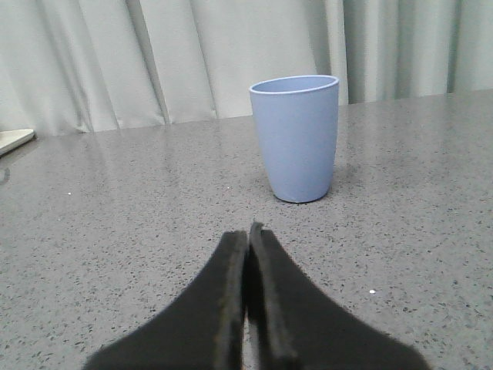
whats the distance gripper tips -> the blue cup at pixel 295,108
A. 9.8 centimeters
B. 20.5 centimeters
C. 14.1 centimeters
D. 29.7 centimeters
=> B
